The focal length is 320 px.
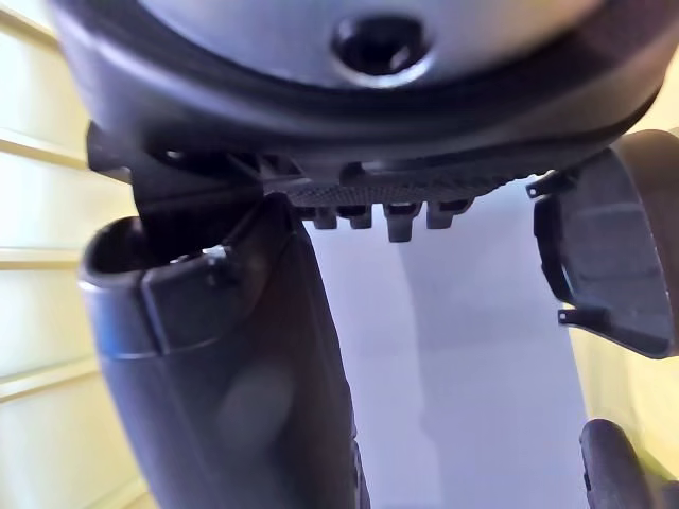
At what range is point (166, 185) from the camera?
0.06 meters

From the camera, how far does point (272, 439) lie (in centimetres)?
6.6

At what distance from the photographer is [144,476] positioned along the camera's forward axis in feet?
0.23

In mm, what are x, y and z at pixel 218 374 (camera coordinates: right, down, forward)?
(-24, 22, 61)

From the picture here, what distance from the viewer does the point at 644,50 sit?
0.04 m

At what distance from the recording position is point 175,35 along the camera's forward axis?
0.149 feet

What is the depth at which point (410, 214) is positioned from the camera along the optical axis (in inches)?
4.21

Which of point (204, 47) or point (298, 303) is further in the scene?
point (298, 303)

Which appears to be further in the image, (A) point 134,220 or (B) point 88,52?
(A) point 134,220

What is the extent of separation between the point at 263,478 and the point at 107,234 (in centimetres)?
6.0

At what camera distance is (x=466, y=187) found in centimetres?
7.5

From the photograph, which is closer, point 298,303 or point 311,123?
point 311,123

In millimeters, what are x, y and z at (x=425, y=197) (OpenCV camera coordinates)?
(21, -16, 83)

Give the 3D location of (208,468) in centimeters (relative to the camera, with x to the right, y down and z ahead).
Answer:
(-2.7, 4.2, 6.4)

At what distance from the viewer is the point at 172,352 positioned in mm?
58

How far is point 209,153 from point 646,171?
20.3 cm

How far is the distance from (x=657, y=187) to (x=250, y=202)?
0.20m

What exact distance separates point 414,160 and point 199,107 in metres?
0.04

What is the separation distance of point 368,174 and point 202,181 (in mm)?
34

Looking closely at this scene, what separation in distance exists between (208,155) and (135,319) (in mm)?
32

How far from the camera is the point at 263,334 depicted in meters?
0.06
